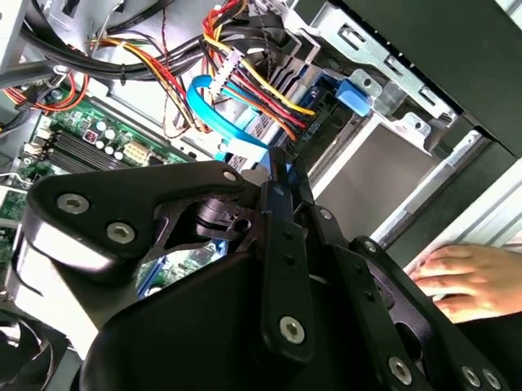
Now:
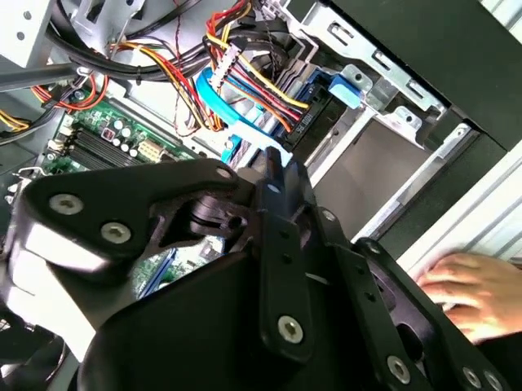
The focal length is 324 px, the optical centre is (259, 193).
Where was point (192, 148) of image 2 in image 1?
[181, 149]
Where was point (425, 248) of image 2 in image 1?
hidden
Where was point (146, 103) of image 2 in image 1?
[130, 101]
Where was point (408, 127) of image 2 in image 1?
[416, 133]
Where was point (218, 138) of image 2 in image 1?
[208, 138]
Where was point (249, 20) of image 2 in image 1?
[243, 15]
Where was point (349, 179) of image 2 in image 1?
[346, 180]
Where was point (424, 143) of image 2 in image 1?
[432, 150]
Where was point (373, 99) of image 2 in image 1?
[380, 104]
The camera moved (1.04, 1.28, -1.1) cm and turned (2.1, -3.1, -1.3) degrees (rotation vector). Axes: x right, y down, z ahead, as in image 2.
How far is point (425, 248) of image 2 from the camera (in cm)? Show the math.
In image 1: hidden, so can't triangulate
Depth by eye ≈ 39.6 cm
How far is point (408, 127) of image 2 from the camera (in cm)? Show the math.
In image 1: (416, 133)
Lens distortion: small
Without the rotation = (416, 133) rotated by (-2.1, 3.1, 1.3) degrees = (438, 148)
Shift in x = 438 − 408 = 30 px
Pixels from centre = 438 − 259 = 179 px
Depth = (focal length × move right − pixels from centre × move ahead) / shift = (324 × 1.04 − 179 × (-1.1)) / 30 = (336.96 − (-196.9)) / 30 = 533.86 / 30 = 17.8 cm
